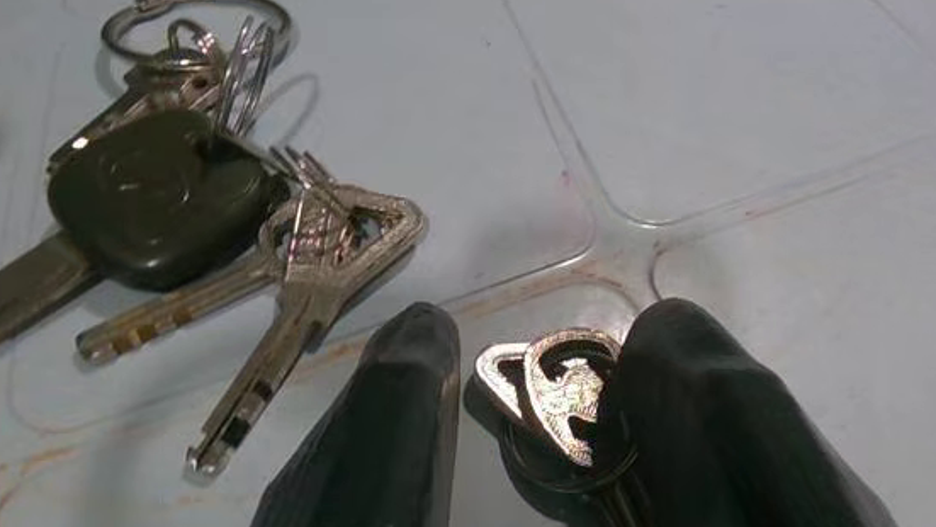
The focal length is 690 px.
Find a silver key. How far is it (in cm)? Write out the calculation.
Pixel: (323, 281)
Edge pixels: (208, 484), (388, 197)
Size in the image = sqrt((388 - 208)^2 + (484 - 197)^2) = 339 px
Real size: about 5.7 cm
Distance from the camera = focal length * real size / size in the image = 690 * 5.7 / 339 = 11.6 cm
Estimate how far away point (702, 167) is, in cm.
14.3
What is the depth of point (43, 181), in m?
0.133
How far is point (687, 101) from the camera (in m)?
0.156
